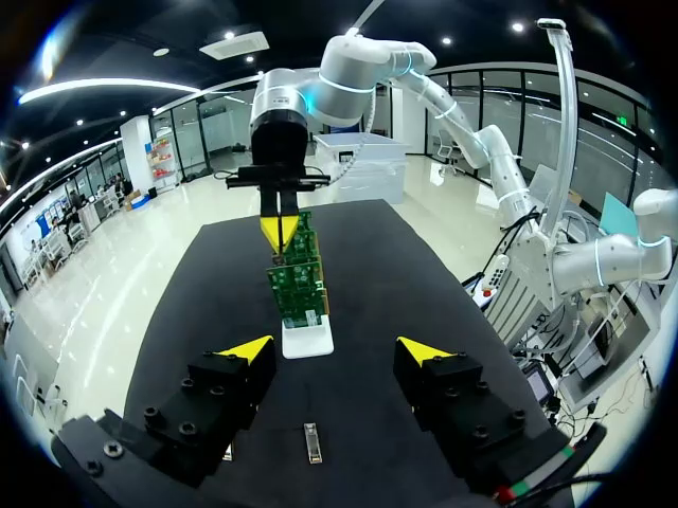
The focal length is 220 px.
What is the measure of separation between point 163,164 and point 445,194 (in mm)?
6370

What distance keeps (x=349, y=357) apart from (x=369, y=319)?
0.273 feet

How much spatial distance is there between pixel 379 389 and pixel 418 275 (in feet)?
0.880

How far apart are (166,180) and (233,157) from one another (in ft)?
6.342

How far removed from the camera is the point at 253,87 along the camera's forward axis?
397.0cm

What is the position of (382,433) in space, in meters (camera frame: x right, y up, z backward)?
(0.053, -0.222, -0.213)

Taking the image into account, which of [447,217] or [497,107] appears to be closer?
[447,217]

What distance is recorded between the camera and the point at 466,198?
10.216 feet

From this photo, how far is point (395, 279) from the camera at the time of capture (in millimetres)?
455

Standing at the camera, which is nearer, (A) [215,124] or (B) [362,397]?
(B) [362,397]

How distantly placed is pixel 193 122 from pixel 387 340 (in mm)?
6292

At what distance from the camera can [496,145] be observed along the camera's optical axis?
21.34 inches

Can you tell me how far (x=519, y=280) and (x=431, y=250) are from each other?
0.334 meters

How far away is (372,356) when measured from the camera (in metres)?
0.314

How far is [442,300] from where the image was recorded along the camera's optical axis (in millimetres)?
398

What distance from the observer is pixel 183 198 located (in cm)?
369.7

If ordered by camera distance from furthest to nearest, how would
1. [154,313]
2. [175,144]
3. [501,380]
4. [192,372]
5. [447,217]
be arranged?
1. [175,144]
2. [447,217]
3. [154,313]
4. [501,380]
5. [192,372]

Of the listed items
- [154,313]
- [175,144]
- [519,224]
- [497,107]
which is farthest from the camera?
[175,144]

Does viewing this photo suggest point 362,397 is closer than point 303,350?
Yes

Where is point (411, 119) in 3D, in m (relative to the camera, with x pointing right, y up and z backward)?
(1.755, 3.457, -4.590)

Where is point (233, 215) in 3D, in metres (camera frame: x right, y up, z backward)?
(-1.433, 0.562, -2.694)

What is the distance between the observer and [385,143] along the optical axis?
2.323 metres

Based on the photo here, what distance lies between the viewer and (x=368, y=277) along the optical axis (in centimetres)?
46.6
